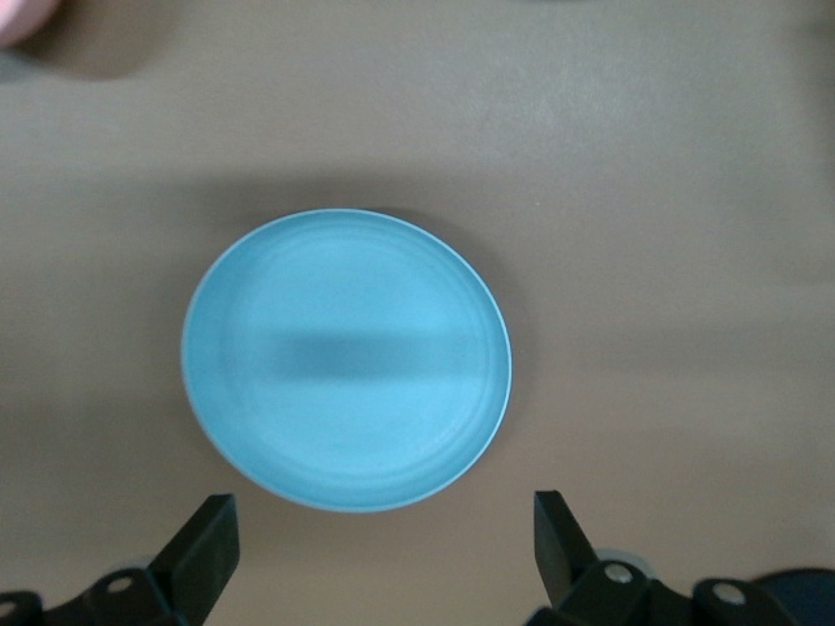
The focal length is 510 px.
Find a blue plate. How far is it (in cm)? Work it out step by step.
Pixel: (346, 346)
Opposite edges: (183, 359), (510, 359)
Span in pixels = 510 - 183 = 327 px
Physical span ≈ 20.2 cm
Depth = focal length × physical span / span in pixels = 510 × 20.2 / 327 = 31.5 cm
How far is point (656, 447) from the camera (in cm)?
34.1
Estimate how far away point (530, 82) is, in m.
0.276
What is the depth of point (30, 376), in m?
0.330
